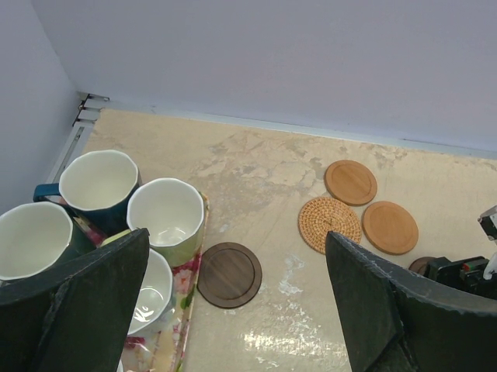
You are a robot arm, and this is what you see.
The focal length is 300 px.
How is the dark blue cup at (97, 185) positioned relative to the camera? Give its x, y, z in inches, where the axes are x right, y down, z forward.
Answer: (-7.5, -0.1, 14.5)
